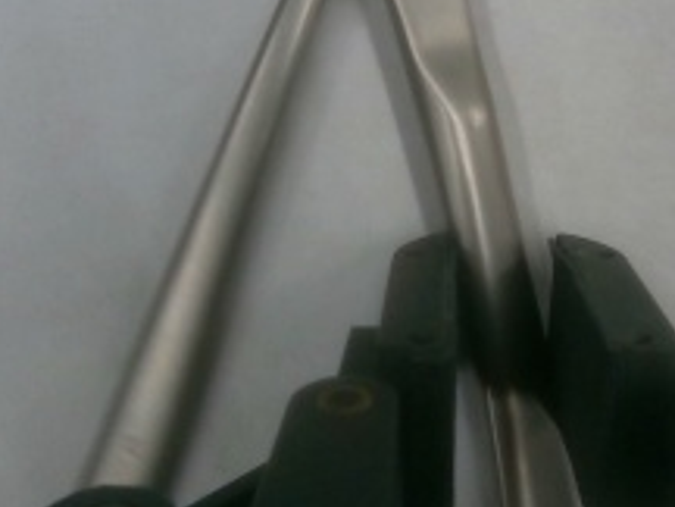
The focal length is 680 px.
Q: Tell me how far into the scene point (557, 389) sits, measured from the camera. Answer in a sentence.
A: Point (557, 389) sits 82 millimetres from the camera.
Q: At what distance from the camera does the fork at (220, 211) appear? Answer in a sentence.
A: In camera coordinates, the fork at (220, 211) has a depth of 111 millimetres.
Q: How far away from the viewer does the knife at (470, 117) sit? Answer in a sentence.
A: The depth of the knife at (470, 117) is 88 millimetres.
